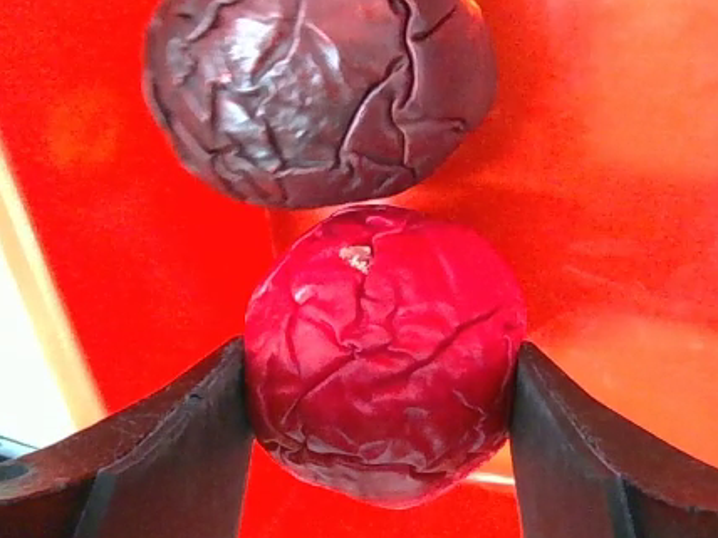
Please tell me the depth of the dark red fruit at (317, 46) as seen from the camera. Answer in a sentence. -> In camera coordinates, the dark red fruit at (317, 46) has a depth of 11.2 centimetres.
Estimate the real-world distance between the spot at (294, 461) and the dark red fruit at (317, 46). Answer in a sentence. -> The Euclidean distance from the spot at (294, 461) to the dark red fruit at (317, 46) measures 7.7 centimetres.
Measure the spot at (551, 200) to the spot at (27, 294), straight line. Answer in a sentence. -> The spot at (27, 294) lies at a distance from the spot at (551, 200) of about 12.6 centimetres.
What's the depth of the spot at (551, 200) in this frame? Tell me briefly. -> The depth of the spot at (551, 200) is 17.1 centimetres.
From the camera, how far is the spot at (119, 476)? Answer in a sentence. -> Along the camera's viewing axis, the spot at (119, 476) is 7.8 centimetres out.
